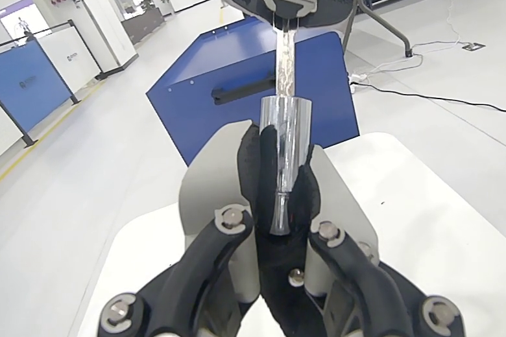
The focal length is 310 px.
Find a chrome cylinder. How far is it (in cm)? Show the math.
Pixel: (288, 115)
Edge pixels: (280, 235), (287, 96)
Size in pixels = √((287 - 280)² + (235 - 96)²) = 139 px
True size ≈ 5.0 cm
Distance = focal length × true size / size in pixels = 310 × 5.0 / 139 = 11.2 cm
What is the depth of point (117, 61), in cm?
574.3
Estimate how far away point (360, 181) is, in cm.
53.9
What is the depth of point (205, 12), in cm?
640.4
